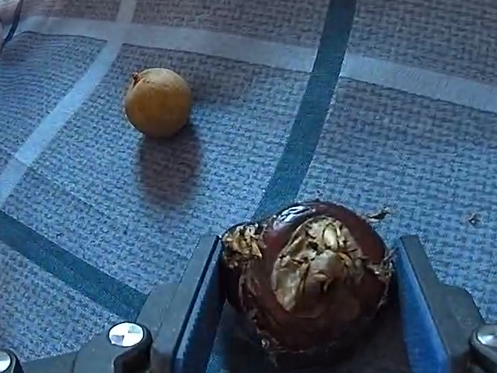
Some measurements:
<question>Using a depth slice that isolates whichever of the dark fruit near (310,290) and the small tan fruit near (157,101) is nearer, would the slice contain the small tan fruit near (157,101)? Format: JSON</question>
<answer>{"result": "no"}</answer>
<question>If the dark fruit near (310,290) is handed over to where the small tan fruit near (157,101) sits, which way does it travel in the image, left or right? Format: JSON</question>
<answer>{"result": "left"}</answer>
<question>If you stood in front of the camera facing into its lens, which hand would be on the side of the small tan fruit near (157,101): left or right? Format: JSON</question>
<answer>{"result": "right"}</answer>
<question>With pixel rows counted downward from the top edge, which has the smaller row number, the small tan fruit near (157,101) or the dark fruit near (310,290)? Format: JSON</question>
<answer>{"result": "the small tan fruit"}</answer>
